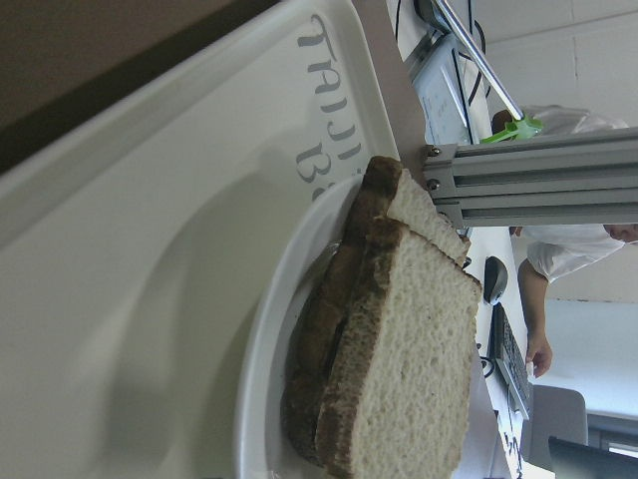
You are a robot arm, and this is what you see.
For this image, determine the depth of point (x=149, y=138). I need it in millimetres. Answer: 154
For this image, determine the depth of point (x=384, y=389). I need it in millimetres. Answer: 176
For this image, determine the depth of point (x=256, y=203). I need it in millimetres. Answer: 200
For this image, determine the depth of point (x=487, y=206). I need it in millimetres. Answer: 366
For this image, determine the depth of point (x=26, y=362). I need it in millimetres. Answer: 121
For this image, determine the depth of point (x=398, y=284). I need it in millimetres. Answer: 183
